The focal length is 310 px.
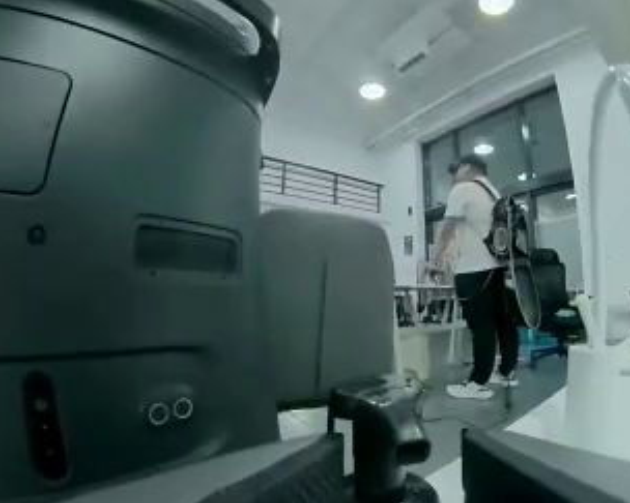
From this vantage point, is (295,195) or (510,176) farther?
(295,195)

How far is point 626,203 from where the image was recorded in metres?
2.611

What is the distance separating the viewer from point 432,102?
5.028 metres

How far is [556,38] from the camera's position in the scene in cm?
310.5

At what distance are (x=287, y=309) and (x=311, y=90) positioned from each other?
586.0 centimetres

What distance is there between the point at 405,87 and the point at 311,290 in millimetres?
5693

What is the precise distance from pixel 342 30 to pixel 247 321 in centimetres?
514.0

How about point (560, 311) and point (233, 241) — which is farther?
point (560, 311)

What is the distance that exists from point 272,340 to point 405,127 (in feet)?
19.758

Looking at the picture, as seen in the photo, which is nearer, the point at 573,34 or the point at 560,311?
the point at 560,311

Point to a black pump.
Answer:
(384, 497)

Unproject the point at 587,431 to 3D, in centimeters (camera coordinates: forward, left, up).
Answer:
(19.3, -25.2, -17.4)

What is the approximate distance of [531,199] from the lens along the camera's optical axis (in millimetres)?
4031

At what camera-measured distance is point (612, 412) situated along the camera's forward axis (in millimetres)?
187

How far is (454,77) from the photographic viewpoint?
180.31 inches

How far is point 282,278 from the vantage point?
1.991 ft

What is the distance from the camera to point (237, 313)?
366mm

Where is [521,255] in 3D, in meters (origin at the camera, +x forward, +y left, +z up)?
(1.585, -1.211, -0.002)
